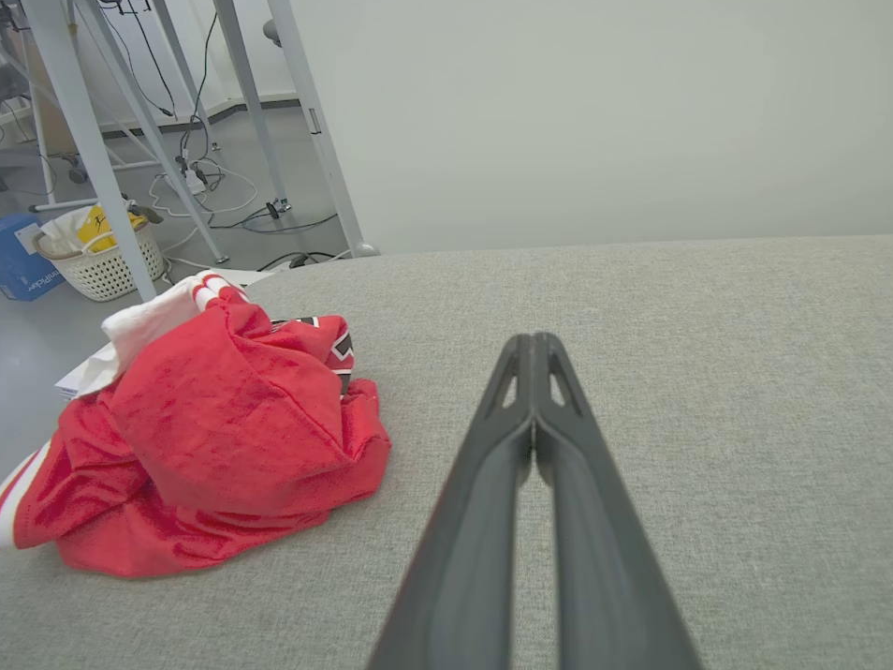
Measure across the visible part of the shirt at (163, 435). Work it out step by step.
Physical size ~ 13.1 cm
Opposite edges: (115, 314), (215, 565)
Size in pixels = sqrt((215 - 115)**2 + (565 - 314)**2) = 270 px
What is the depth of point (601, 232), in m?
0.688
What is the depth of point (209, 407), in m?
0.186
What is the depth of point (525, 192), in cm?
66.4
